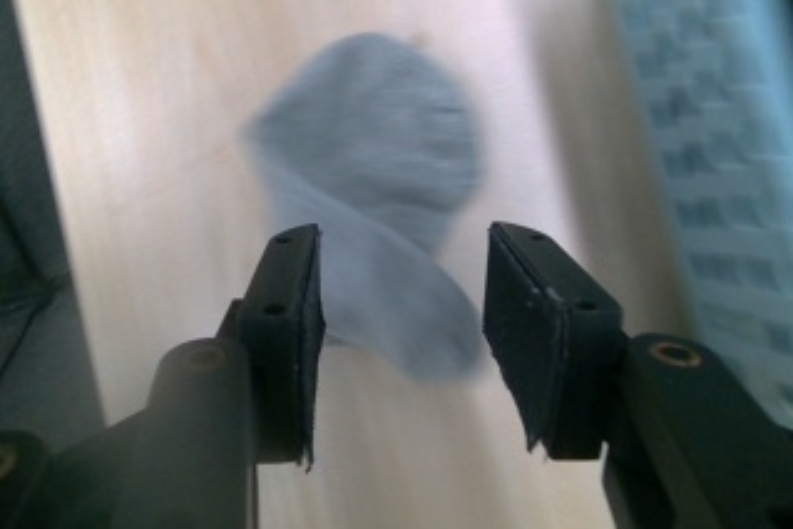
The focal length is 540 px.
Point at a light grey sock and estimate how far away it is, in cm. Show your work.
Pixel: (364, 130)
Edge pixels: (337, 44), (431, 376)
Apparent span = √((431 − 337)² + (376 − 44)²) = 345 px
Actual span ≈ 12.3 cm
Distance from the camera = focal length × actual span ÷ apparent span = 540 × 12.3 ÷ 345 = 19.3 cm
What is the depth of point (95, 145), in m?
0.21
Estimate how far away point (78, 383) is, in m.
0.31
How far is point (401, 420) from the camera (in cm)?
19.2
